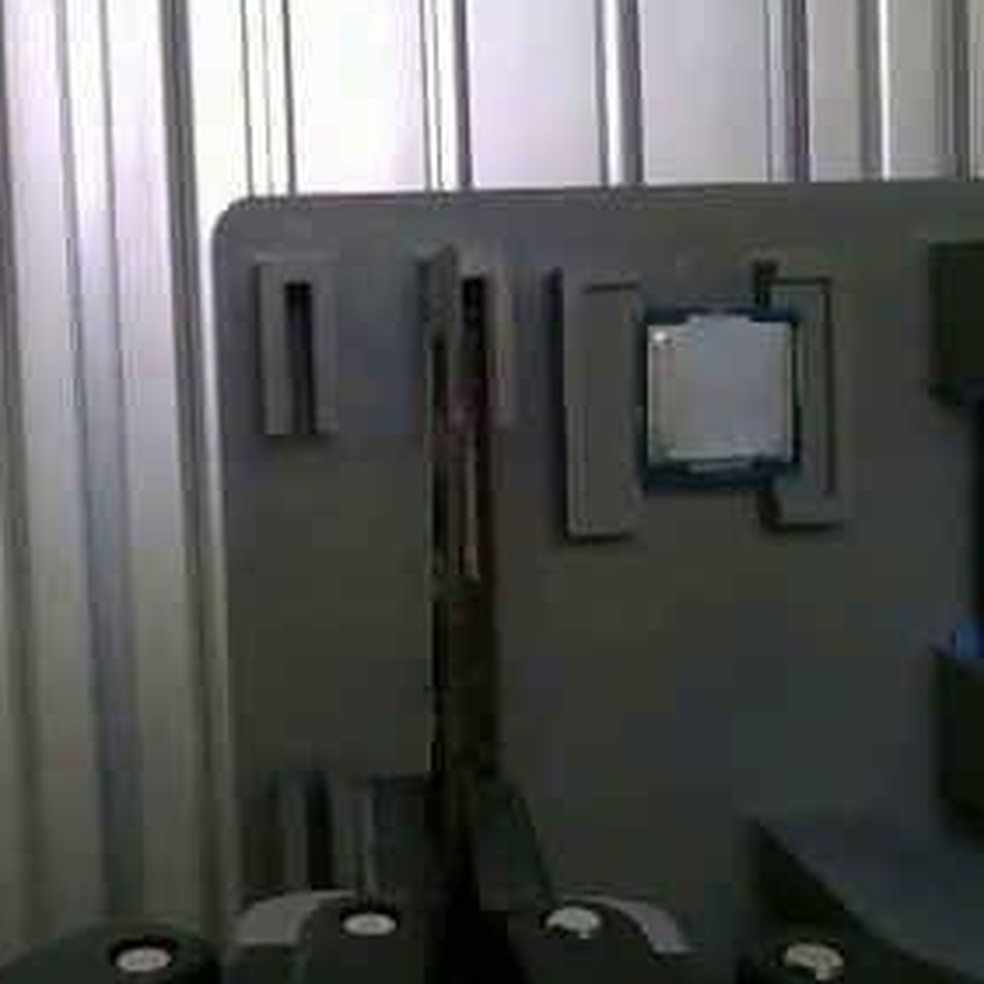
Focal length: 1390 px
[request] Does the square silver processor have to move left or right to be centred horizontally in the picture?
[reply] left
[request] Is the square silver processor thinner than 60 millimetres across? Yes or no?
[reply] yes
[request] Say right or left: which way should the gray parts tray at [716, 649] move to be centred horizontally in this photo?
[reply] left
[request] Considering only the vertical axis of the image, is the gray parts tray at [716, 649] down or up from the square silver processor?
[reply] down
